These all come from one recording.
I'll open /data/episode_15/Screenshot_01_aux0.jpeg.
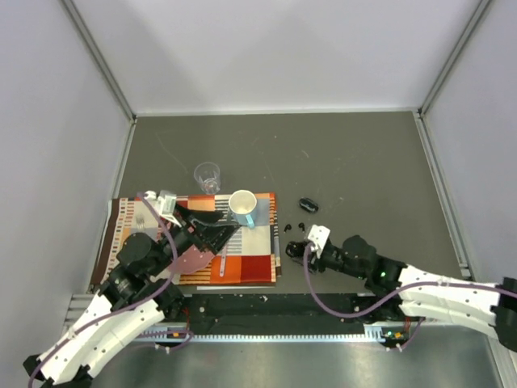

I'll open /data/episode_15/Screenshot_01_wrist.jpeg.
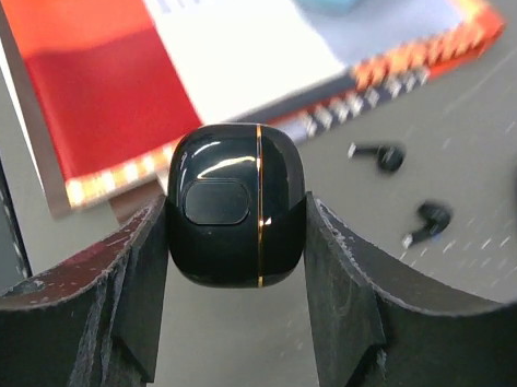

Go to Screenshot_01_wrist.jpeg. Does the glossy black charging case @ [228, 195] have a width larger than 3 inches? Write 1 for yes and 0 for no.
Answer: 0
